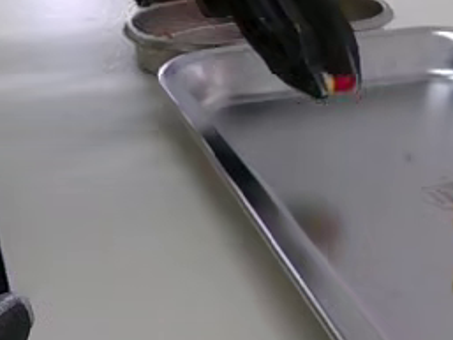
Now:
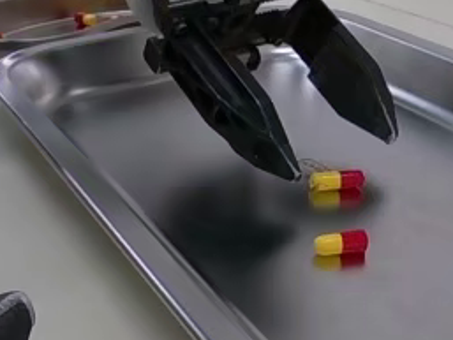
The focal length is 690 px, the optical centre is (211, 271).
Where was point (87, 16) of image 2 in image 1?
hidden
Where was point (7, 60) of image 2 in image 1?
[177, 61]
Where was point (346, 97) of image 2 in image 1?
moved
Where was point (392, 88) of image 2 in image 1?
out of view
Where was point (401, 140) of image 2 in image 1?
out of view
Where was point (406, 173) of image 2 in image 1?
out of view
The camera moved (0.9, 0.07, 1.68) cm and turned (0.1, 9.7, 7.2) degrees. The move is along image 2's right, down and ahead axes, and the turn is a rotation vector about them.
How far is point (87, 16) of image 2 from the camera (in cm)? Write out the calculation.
Match in image 1: hidden, so can't triangulate
Depth by eye ≈ 48.1 cm
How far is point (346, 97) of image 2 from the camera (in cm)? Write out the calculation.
Match in image 1: it moved, so can't triangulate
Depth by eye ≈ 30.4 cm
